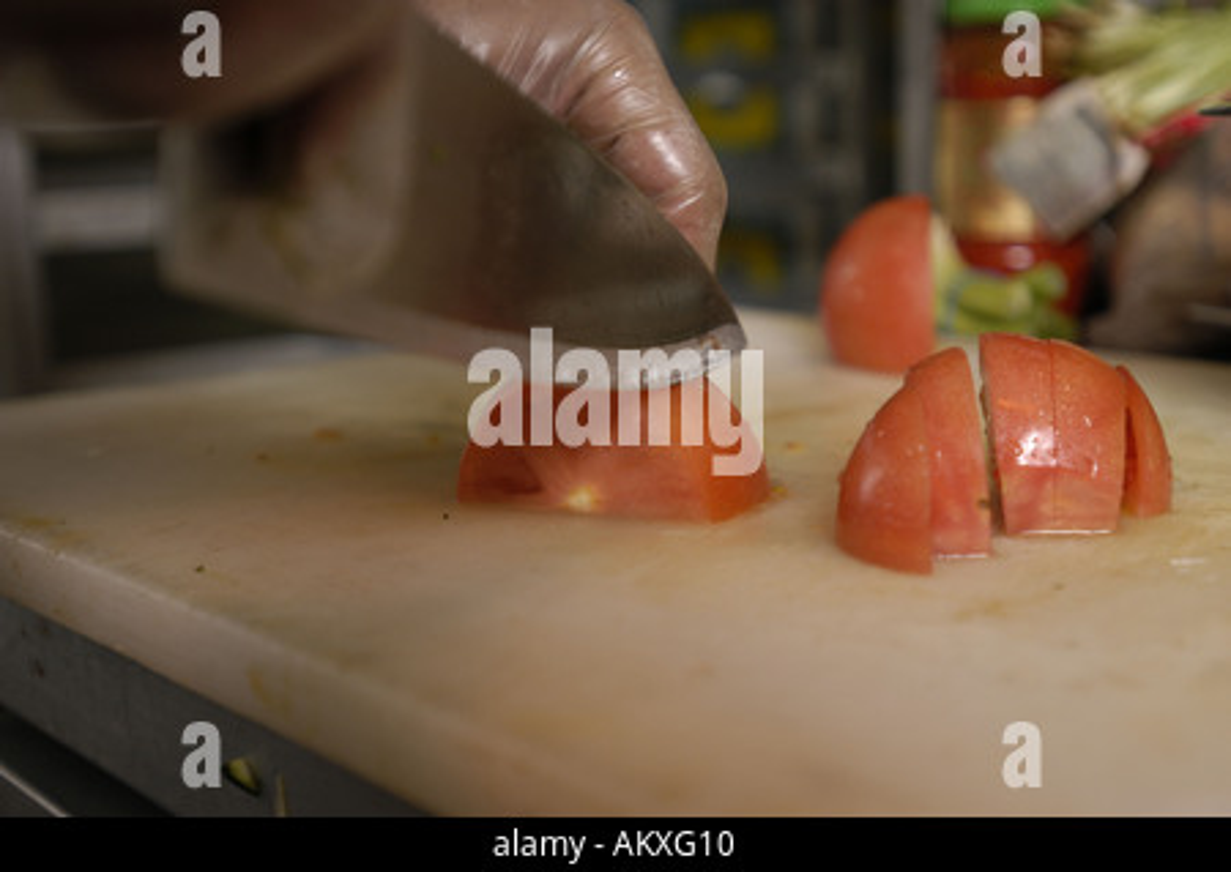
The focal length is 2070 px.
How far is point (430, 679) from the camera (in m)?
0.384
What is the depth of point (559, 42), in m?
0.501
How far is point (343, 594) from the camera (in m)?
0.424
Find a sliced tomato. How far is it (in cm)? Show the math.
Position in the image: (622, 463)
Edge pixels: (460, 466), (761, 457)
Size in the image = √((761 − 460)² + (466 − 457)²) = 301 px
True size ≈ 6.8 cm
Distance from the camera = focal length × true size ÷ size in the image = 2070 × 6.8 ÷ 301 = 46.8 cm
